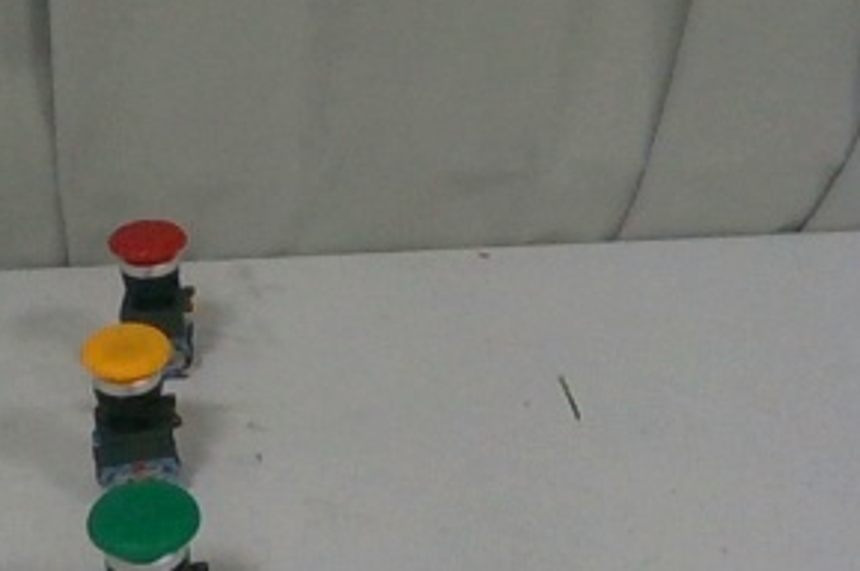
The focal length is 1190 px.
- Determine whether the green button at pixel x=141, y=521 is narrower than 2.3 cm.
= nope
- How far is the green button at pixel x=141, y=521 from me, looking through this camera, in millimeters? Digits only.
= 401
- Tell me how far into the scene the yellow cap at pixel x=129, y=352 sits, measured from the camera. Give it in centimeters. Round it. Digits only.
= 49
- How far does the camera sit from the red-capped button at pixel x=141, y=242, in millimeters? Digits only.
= 578
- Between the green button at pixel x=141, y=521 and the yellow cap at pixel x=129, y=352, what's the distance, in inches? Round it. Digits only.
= 4
